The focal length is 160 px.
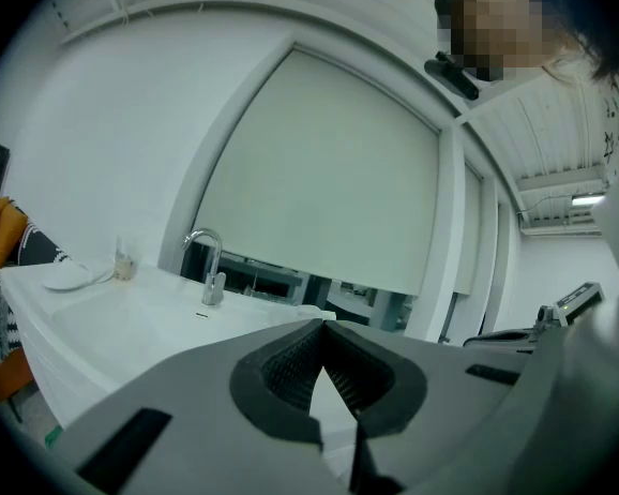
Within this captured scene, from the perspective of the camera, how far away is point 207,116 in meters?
0.541

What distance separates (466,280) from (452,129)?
1.596m

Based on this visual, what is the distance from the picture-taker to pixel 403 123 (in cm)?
101.3

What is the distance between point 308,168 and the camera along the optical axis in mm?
842

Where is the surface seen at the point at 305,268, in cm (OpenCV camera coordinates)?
(-2.1, 11.2, 86.1)

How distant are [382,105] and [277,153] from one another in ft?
3.286

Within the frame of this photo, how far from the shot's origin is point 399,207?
100.7cm

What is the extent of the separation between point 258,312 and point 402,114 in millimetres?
1760

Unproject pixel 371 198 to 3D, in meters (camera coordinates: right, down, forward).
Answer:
(0.385, -0.307, 0.944)

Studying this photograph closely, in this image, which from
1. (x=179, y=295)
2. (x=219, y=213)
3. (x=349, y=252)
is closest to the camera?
(x=179, y=295)

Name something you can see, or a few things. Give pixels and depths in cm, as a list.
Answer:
- chrome tap (211, 288): 49.3 cm

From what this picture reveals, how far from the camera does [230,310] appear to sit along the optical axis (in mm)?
543

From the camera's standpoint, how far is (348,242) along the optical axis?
916 millimetres

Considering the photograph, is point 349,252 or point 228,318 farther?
point 349,252

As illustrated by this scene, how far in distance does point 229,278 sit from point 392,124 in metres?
1.837

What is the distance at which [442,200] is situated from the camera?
3.491ft

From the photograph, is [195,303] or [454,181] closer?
[195,303]

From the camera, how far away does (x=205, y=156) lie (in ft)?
2.058
